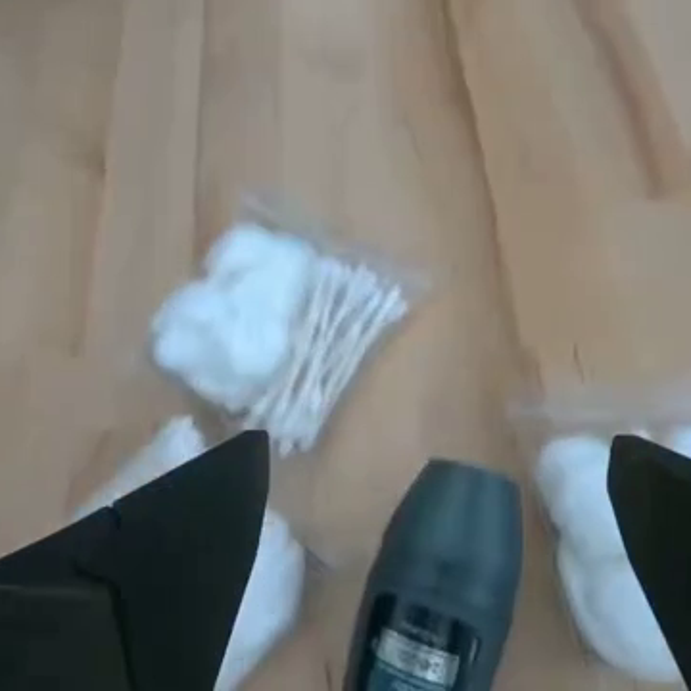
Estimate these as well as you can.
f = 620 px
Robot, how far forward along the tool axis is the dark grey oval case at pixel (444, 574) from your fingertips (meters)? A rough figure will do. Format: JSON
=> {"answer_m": 0.05}
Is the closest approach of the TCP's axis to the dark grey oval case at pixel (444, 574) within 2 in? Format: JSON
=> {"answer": false}
